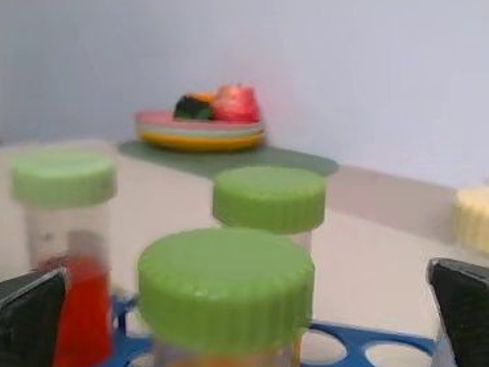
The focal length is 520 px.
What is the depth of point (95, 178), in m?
0.17
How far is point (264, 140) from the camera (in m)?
0.81
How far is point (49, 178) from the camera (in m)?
0.17
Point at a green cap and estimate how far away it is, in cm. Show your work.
Location: (224, 289)
Opposite edges: (139, 291), (312, 291)
Apparent span = 312 − 139 = 173 px
Actual span ≈ 3.3 cm
Depth = focal length × actual span / apparent span = 520 × 3.3 / 173 = 9.9 cm
